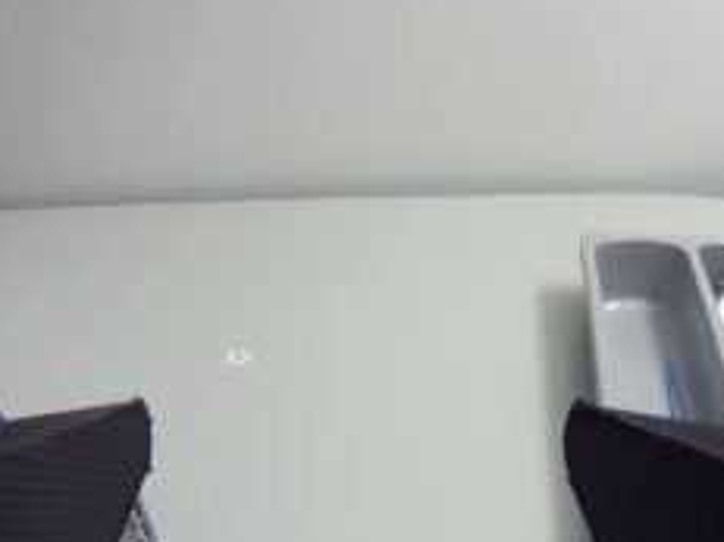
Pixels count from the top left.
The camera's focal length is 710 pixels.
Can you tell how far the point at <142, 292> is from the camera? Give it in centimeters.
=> Maybe 61.8 cm.
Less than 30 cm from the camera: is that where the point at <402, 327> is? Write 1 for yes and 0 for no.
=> 0
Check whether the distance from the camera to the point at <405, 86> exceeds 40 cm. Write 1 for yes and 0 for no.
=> 1
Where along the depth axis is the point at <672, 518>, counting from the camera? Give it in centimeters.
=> It's about 8.3 cm away.
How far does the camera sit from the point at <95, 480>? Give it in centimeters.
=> Estimated at 9.3 cm.
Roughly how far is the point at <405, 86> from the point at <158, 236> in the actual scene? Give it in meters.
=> Looks like 0.294 m.
